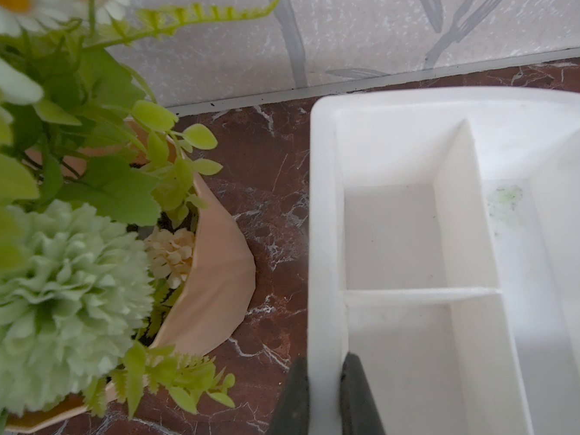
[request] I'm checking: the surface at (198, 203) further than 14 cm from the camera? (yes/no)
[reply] yes
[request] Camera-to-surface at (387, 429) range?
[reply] around 12.9 cm
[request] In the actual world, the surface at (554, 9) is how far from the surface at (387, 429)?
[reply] around 52.4 cm
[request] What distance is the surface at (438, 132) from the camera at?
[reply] around 12.8 cm
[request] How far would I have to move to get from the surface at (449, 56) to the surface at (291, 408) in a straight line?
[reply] around 50.4 cm
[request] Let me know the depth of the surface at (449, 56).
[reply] around 41.4 cm
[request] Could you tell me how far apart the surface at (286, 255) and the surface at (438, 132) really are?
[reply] around 26.9 cm
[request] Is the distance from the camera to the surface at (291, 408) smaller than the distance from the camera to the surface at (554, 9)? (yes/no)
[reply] yes
